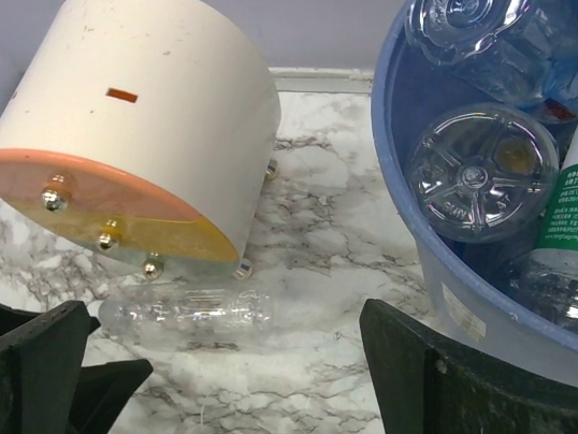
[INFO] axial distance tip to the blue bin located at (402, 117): 11 centimeters.
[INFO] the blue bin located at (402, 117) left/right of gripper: Right.
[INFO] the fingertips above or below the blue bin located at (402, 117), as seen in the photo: Below.
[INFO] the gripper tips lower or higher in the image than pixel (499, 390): Higher.
